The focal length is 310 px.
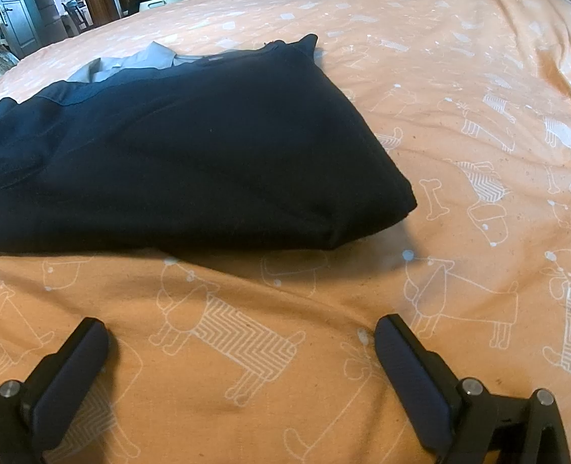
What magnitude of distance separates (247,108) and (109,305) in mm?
123

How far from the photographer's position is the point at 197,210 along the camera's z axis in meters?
0.122

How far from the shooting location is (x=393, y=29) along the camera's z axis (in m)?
0.324

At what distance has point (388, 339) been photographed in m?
0.100

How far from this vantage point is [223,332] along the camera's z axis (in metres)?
0.108

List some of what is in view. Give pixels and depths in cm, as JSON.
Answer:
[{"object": "orange bedsheet", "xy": [243, 420], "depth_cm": 8.7}, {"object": "folded navy garment", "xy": [160, 157], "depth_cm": 14.2}]

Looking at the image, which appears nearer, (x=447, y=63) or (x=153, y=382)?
(x=153, y=382)

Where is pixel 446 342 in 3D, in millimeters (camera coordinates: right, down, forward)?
(68, 44, 110)

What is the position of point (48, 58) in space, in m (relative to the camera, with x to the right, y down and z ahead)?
(-0.772, -0.609, 0.698)

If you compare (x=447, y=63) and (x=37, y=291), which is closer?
(x=37, y=291)

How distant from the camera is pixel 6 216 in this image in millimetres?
126

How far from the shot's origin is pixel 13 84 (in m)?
0.602

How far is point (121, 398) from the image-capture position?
0.086 metres

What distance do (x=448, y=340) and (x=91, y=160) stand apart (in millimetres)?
198

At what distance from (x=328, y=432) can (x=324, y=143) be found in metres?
0.120

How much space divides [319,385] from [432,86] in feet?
0.869

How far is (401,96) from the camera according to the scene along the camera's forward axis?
22.9 cm

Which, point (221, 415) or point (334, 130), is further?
point (334, 130)
